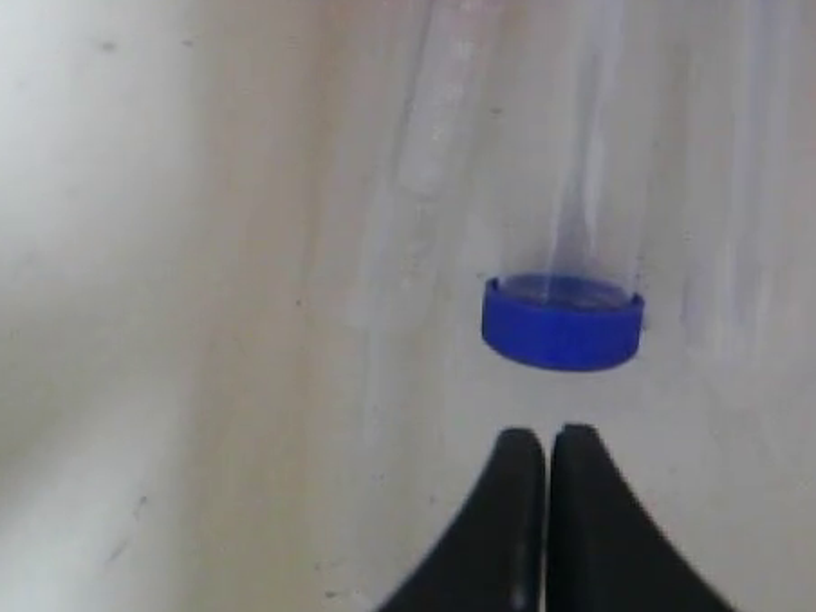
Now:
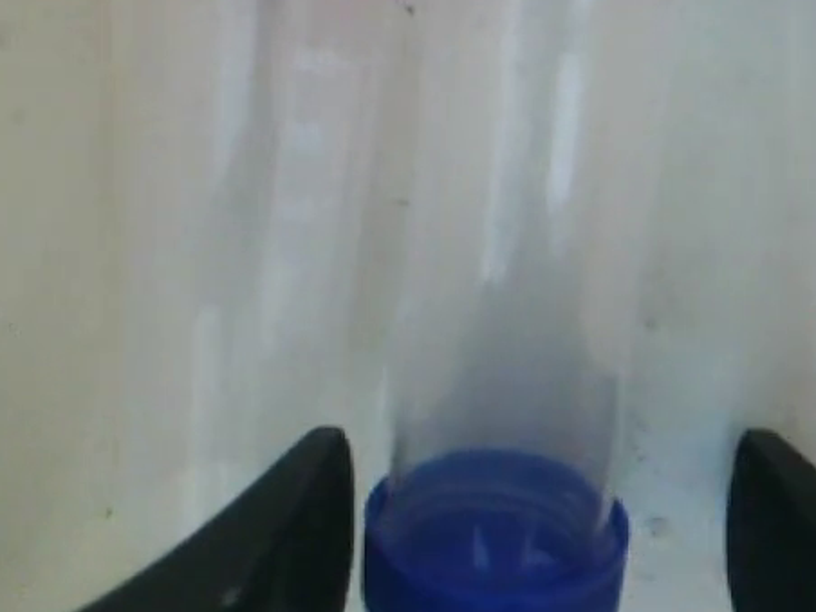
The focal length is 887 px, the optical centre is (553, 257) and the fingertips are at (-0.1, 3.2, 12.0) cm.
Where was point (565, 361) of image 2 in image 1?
[602, 234]
